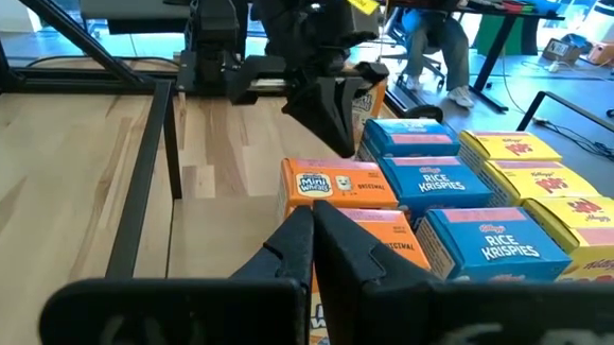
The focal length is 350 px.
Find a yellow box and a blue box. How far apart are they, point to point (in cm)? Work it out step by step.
Yellow box: at (485, 144), depth ≈ 28.7 cm
Blue box: at (434, 182), depth ≈ 23.9 cm
Gap across the image ≈ 7.0 cm
Depth gap = 28.7 - 23.9 = 4.8 cm
Total distance = √(gap across the image² + depth gap²) = √(7.0² + 4.8²) = 8.5 cm
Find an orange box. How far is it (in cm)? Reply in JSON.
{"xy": [346, 182], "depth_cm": 22.8}
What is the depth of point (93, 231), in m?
0.38
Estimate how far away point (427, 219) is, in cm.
21.4
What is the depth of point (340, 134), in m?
0.33
